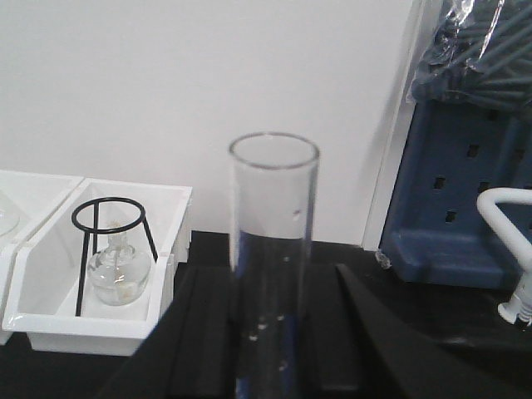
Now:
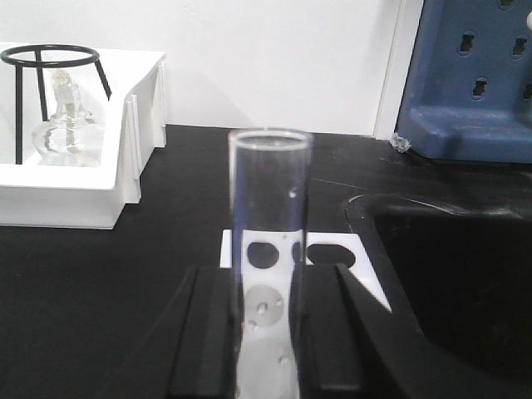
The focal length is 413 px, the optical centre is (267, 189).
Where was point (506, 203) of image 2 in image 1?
[463, 331]
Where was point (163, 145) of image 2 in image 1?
[186, 259]
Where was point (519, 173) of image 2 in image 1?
[480, 295]
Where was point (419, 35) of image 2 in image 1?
[400, 175]
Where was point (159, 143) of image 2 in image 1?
[183, 259]
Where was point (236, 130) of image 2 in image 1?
hidden
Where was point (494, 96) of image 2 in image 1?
[462, 223]
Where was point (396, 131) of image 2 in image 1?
[380, 248]
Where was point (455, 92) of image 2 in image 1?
[429, 219]
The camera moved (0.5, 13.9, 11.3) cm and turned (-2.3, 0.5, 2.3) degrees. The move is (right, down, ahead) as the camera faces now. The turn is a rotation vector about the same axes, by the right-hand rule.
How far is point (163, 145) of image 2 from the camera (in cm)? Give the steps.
Same point in image 1: (186, 259)
Lens distortion: small
Without the rotation = (186, 259) rotated by (2.3, -0.5, -2.3) degrees = (185, 245)
Shift in y = 245 − 145 = 100 px
Pixels from centre = 245 − 189 = 56 px
Depth = (focal length × move down − pixels from centre × move ahead) / shift = (413 × 13.9 − 56 × 11.3) / 100 = (5740.7 − 632.8) / 100 = 5107.9 / 100 = 51.1 cm
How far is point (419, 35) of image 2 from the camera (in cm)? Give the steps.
Same point in image 1: (400, 175)
Lens distortion: small
Without the rotation = (400, 175) rotated by (2.3, -0.5, -2.3) degrees = (395, 153)
Shift in y = 153 − 35 = 118 px
Pixels from centre = 153 − 189 = -36 px
Depth = (focal length × move down − pixels from centre × move ahead) / shift = (413 × 13.9 − (-36) × 11.3) / 118 = (5740.7 − (-406.8)) / 118 = 6147.5 / 118 = 52.1 cm
